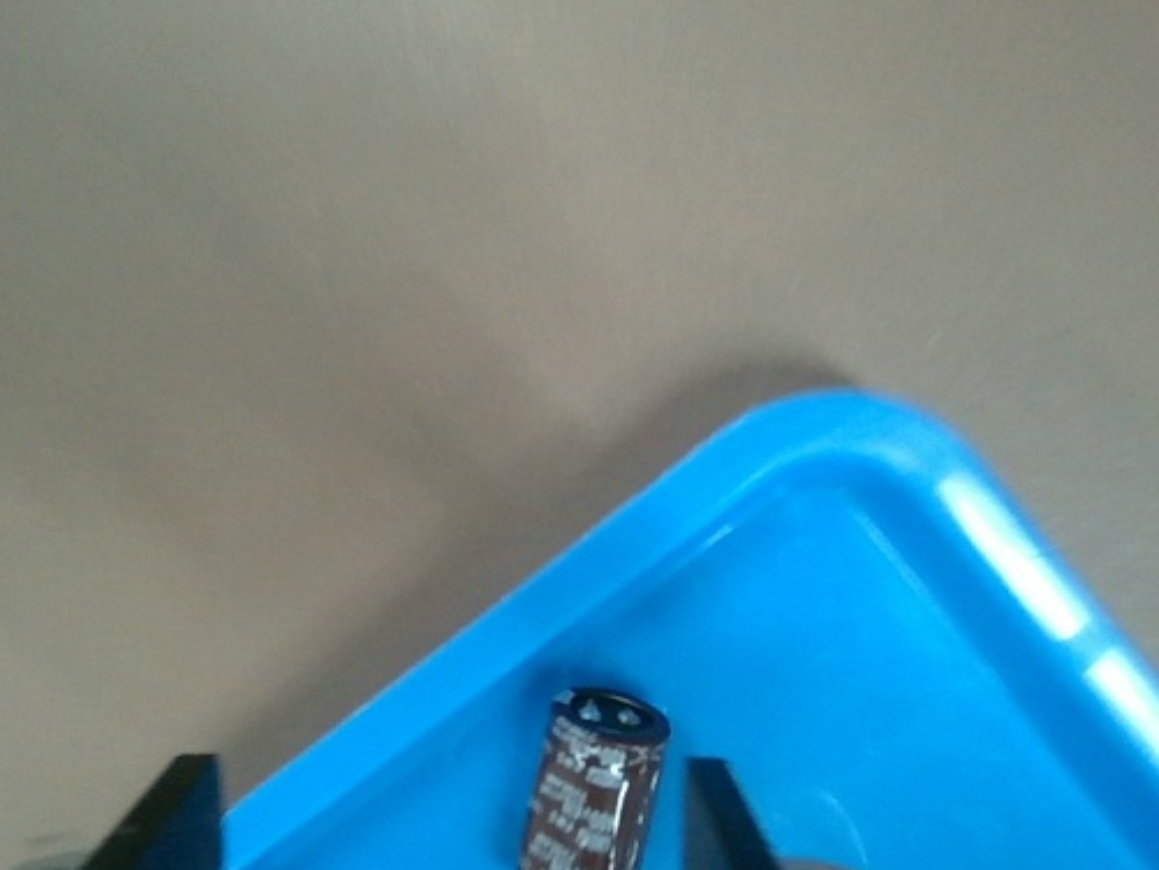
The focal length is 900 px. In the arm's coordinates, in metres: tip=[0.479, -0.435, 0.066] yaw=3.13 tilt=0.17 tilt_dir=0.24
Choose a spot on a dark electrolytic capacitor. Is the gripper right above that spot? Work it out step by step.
Dark electrolytic capacitor: at (604, 739)
Going straight down, the gripper lands at: (507, 691)
Error right in the image: about 0.026 m
Error up in the image: about -0.003 m
Image right, in the arm's axes = (cos(yaw), sin(yaw)) = (cos(3.13), sin(3.13)) = (-1.000, 0.012)
Image up, in the arm's axes = (-sin(yaw), cos(yaw)) = (-0.012, -1.000)
Move = error right * image right + error up * image up = 0.026 * (-1.000, 0.012) + (-0.003) * (-0.012, -1.000) = (-0.026, 0.003) m
Target = tip + move = (0.479, -0.435) + (-0.026, 0.003) = (0.453, -0.432) m
Distance to move = sqrt((-0.026)^2 + 0.003^2) = 0.026 m
Lined up (within 0.02 m)? 0.026 >= 0.02, so no
